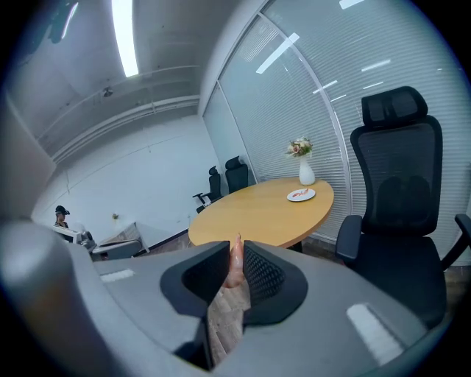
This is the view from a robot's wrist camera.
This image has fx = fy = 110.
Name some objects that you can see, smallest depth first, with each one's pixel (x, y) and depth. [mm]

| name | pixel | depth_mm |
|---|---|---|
| white plate | [310, 193] | 528 |
| white vase | [306, 175] | 647 |
| black office chair | [236, 173] | 1716 |
| black office chair | [214, 194] | 2317 |

